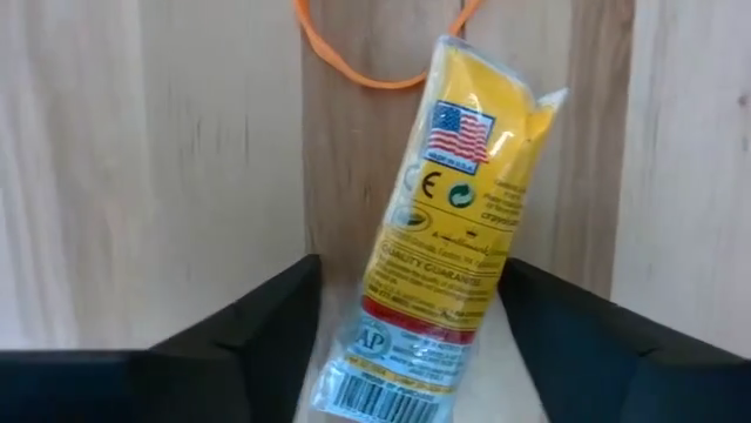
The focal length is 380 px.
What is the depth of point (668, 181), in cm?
10.5
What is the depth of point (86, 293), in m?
0.12
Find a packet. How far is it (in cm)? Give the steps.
Location: (452, 223)
Endpoints: (382, 220), (504, 264)
Size in the image = √((504 − 382)² + (264 − 220)²) = 130 px
Physical size ≈ 3.1 cm
Distance from the camera = focal length × physical size / size in the image = 380 × 3.1 / 130 = 9.1 cm
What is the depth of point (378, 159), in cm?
10.6
